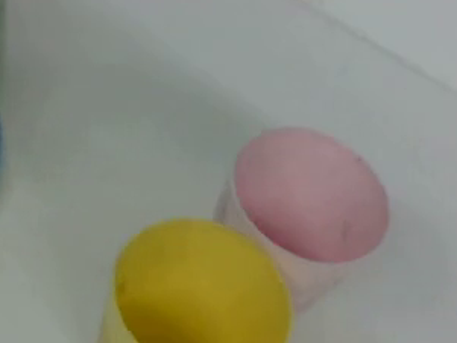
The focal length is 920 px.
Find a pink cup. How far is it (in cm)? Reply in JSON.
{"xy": [299, 191], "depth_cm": 44.6}
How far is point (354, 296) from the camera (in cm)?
49.4
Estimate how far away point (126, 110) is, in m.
0.518
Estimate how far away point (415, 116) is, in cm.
57.8
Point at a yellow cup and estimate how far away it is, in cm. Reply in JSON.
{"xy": [198, 311], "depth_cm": 42.0}
